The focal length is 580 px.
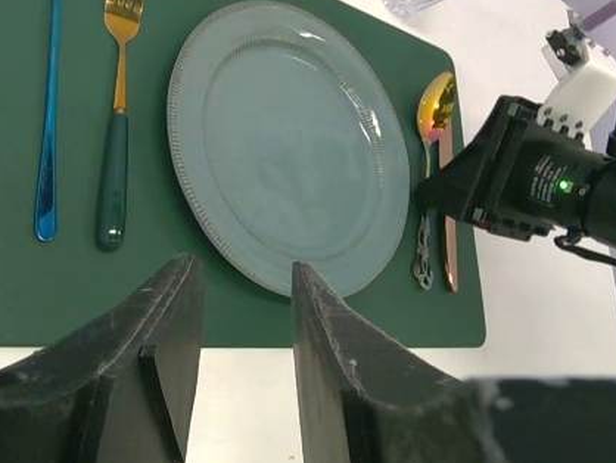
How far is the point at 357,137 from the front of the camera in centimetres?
46.9

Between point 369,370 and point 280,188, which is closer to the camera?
point 369,370

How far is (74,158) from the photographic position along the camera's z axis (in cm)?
31.8

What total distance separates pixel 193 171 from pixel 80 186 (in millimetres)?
68

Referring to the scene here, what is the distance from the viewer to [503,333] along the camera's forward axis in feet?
1.868

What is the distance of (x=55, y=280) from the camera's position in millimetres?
300

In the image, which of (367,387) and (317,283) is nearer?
(367,387)

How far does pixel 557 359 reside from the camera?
0.628 m

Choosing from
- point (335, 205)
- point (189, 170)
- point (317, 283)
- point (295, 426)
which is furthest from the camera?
point (335, 205)

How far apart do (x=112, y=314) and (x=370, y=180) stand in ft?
1.248

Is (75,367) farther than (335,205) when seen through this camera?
No

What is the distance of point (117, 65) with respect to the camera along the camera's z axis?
34.6 cm

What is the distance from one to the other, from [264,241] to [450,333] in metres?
0.215

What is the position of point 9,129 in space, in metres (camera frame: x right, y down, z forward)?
(-0.161, -0.055, 0.297)

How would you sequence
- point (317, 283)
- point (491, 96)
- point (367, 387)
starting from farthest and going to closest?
point (491, 96), point (317, 283), point (367, 387)

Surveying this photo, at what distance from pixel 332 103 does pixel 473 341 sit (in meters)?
0.249

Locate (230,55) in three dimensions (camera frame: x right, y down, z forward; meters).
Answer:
(-0.054, -0.123, 0.394)

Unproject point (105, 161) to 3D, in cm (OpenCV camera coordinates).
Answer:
(-11.8, -4.1, 32.6)

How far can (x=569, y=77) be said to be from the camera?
0.417 meters

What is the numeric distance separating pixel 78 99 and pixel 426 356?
33.6cm

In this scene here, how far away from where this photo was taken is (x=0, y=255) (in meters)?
0.283

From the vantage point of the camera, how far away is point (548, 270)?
2.143 feet

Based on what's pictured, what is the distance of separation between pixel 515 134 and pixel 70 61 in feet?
1.008
